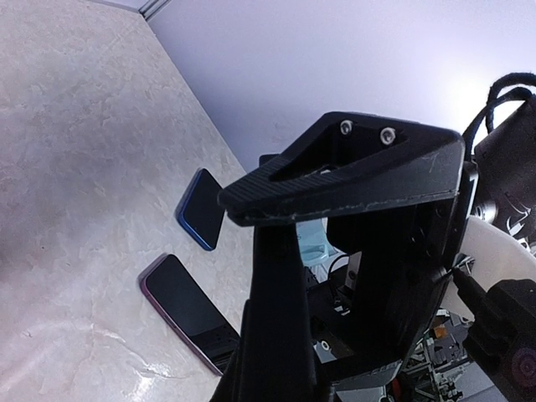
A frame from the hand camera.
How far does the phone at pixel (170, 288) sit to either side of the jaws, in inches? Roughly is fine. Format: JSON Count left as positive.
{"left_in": 4}
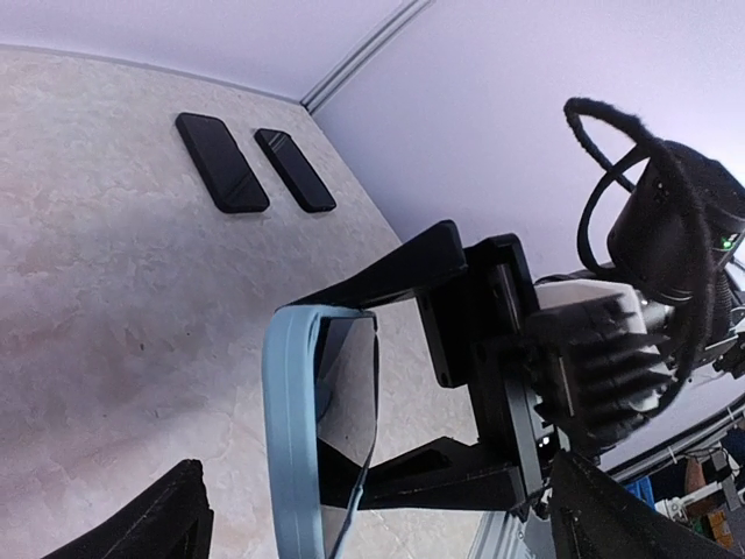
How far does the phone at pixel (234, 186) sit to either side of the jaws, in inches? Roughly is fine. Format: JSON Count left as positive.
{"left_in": 6}
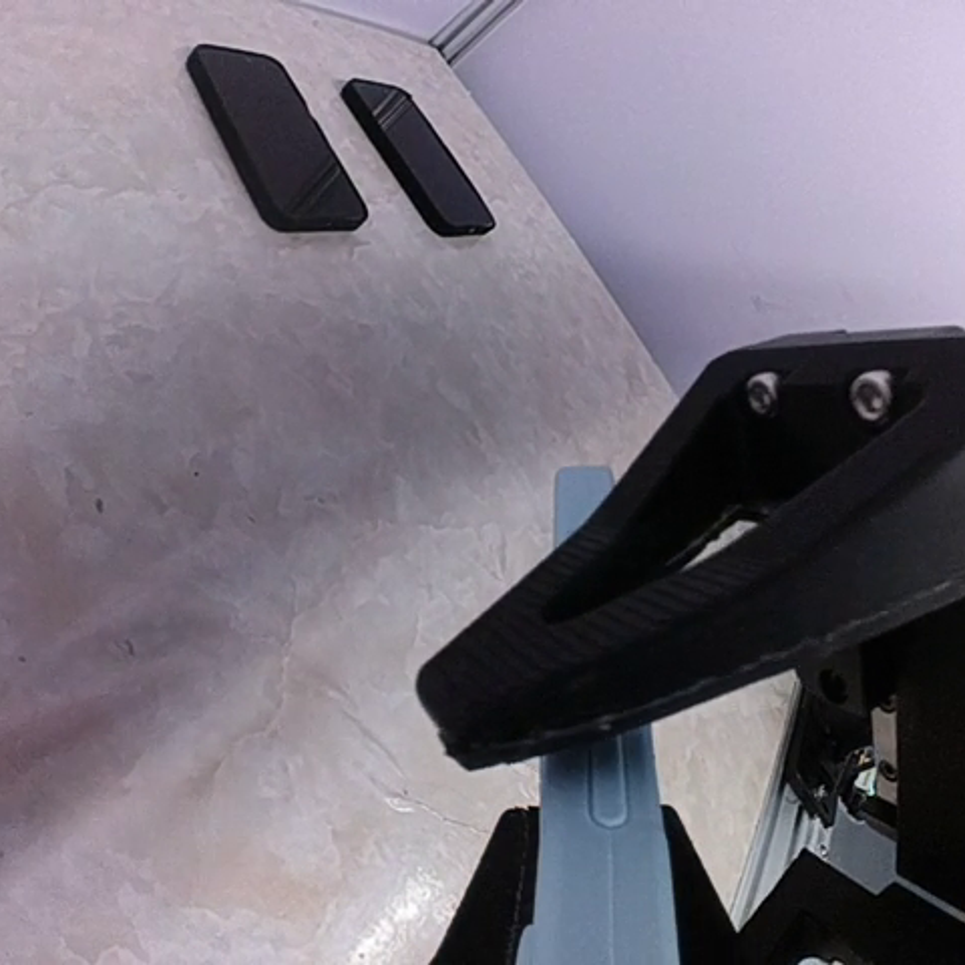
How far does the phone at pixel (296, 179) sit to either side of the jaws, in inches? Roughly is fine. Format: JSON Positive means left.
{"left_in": 6}
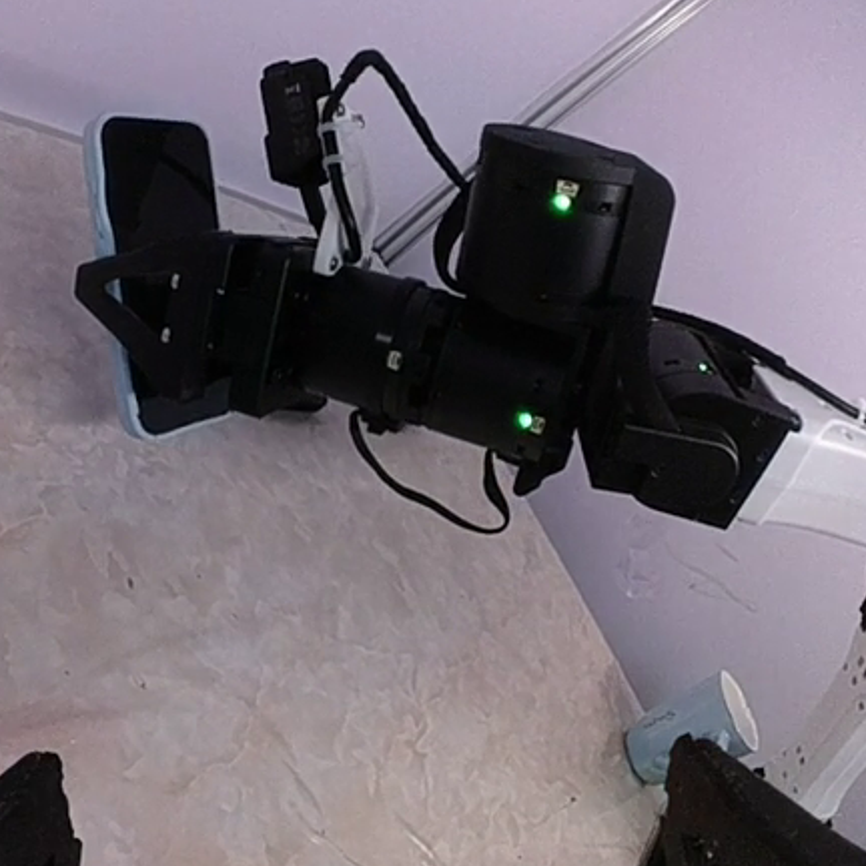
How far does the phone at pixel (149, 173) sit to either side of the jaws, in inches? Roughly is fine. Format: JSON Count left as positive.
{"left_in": 4}
